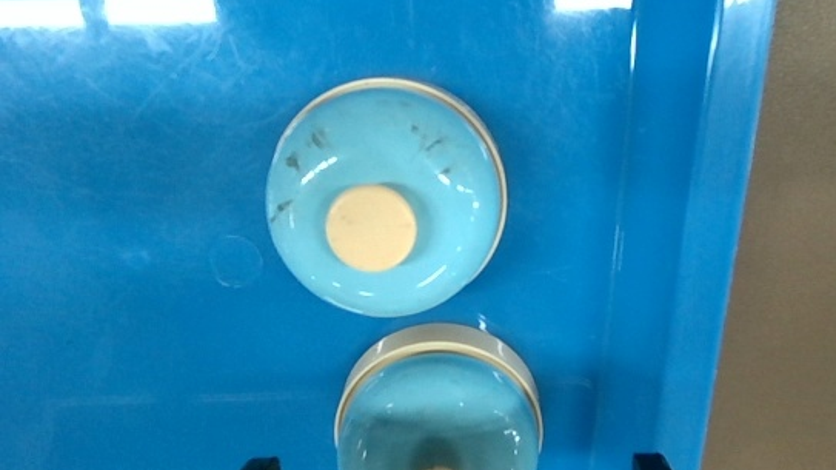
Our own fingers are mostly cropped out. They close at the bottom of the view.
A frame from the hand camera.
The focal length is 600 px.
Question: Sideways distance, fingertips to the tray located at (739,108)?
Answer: Something like 2.7 in right.

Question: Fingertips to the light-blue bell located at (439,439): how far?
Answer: Around 0.6 in, I'd say.

